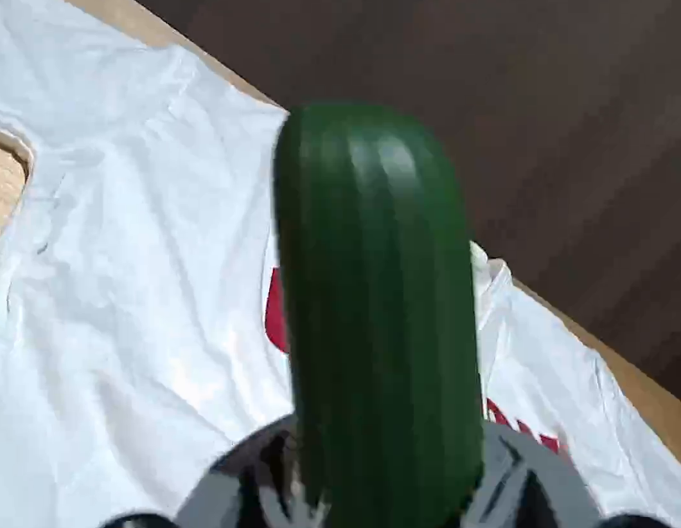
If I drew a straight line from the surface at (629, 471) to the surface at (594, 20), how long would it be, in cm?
roughly 84.2 cm
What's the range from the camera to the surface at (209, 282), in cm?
roughly 29.3 cm
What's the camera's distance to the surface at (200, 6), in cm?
roughly 102.1 cm
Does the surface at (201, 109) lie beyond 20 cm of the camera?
yes
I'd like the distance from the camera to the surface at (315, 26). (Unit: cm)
roughly 104.4 cm
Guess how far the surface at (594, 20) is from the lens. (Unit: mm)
roughly 1015 mm
